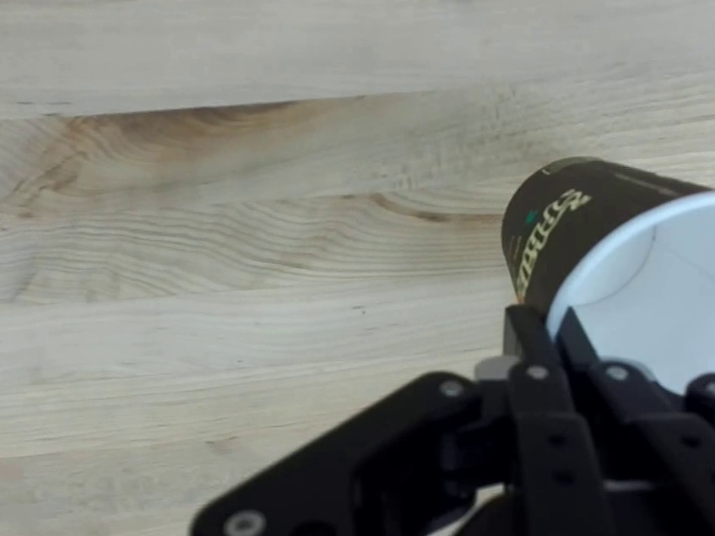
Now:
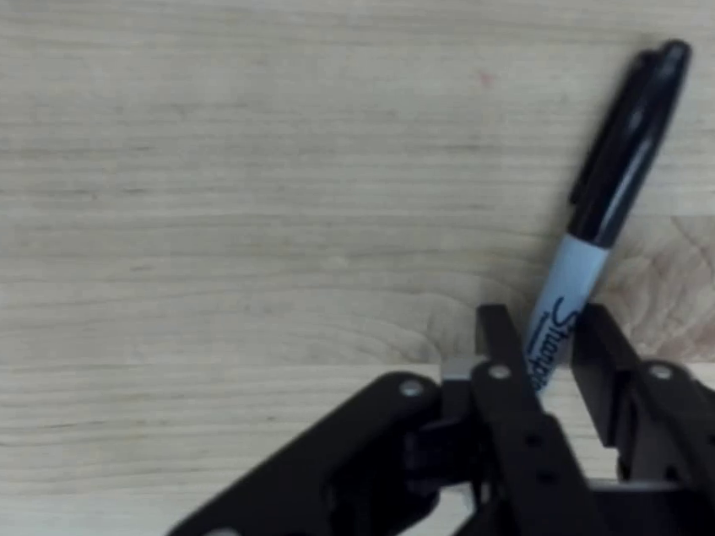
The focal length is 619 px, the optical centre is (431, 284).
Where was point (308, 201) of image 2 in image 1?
out of view
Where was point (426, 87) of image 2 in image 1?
out of view
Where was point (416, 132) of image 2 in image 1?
out of view
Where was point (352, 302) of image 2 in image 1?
out of view
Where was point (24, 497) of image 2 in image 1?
[91, 7]
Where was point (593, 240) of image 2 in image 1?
out of view
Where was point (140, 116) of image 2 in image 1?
out of view
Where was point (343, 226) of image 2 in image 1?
out of view
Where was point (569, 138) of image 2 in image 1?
out of view
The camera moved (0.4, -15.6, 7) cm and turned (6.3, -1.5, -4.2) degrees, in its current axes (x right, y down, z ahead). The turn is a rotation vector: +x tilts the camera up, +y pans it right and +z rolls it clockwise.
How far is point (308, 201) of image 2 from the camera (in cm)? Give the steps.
In image 1: out of view, so can't triangulate
Depth by eye: about 16.2 cm
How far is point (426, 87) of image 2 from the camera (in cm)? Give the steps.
In image 1: out of view, so can't triangulate
Depth by eye: about 15.4 cm
